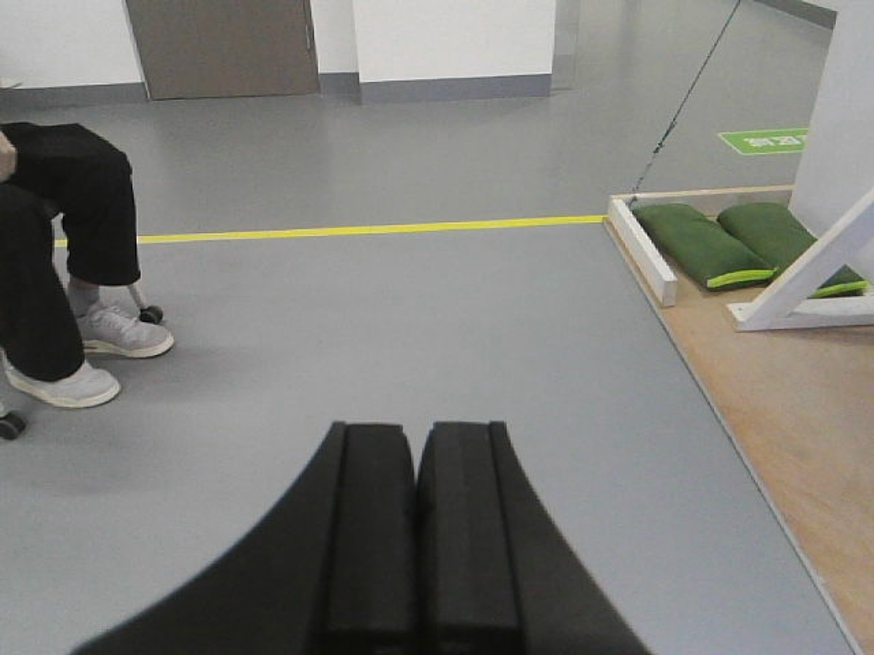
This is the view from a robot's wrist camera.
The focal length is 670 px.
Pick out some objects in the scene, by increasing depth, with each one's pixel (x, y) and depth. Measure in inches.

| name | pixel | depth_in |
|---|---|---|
| white sneaker | [89, 386] | 58.8 |
| white wooden frame | [784, 304] | 61.9 |
| white sneaker | [104, 329] | 64.1 |
| white wooden frame | [660, 279] | 67.5 |
| green sandbag | [714, 259] | 68.5 |
| green sandbag | [770, 231] | 73.1 |
| brown door | [187, 48] | 138.2 |

